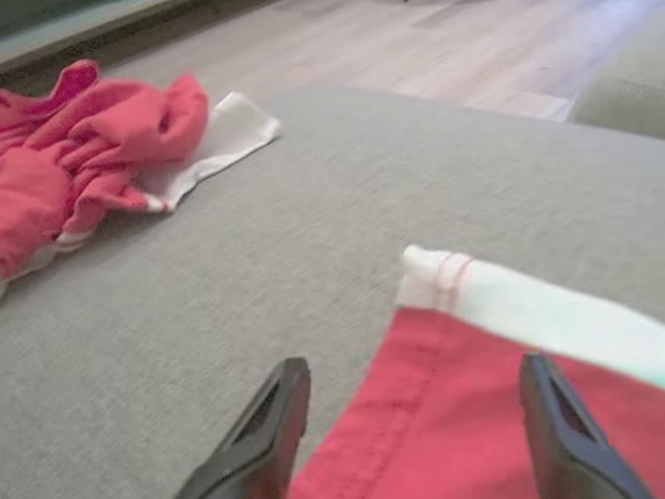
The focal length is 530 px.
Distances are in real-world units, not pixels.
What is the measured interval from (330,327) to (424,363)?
9.0 centimetres

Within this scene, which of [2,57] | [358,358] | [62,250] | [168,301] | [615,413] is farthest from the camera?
[2,57]

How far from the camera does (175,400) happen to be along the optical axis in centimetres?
21.7

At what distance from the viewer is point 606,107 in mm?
492

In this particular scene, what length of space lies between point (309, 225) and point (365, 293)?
72 millimetres

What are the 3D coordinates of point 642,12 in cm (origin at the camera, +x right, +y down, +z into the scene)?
(94.5, -72.9, 159.8)

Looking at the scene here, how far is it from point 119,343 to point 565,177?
243 mm

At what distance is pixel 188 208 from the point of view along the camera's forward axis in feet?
1.142

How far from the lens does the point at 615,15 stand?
1.606m

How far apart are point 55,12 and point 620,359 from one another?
2336 mm

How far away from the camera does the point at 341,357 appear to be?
211 mm

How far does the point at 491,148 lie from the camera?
332 mm

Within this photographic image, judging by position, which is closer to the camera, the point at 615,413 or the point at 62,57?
the point at 615,413

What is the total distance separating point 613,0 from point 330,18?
0.975 m

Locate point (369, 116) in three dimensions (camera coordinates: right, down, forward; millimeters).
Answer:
(29, -99, 418)

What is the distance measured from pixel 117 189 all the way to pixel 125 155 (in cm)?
2.1

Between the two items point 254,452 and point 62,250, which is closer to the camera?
point 254,452

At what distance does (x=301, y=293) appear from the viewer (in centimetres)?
24.9

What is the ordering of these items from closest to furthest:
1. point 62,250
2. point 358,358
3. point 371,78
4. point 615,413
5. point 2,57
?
point 615,413, point 358,358, point 62,250, point 371,78, point 2,57

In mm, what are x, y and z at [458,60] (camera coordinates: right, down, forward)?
(359, -530, 1537)

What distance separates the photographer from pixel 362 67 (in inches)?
64.09

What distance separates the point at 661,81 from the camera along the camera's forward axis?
46.0cm

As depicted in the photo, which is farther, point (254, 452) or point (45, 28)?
point (45, 28)
